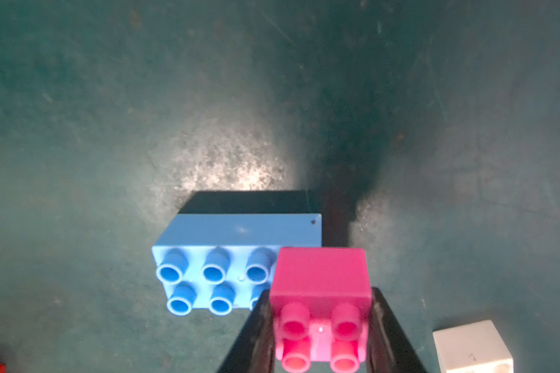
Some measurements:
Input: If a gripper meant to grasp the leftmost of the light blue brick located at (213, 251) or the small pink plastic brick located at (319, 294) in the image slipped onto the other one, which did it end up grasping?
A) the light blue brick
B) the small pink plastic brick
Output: B) the small pink plastic brick
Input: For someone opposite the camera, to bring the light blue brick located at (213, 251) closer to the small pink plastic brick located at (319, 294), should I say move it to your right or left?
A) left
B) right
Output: A) left
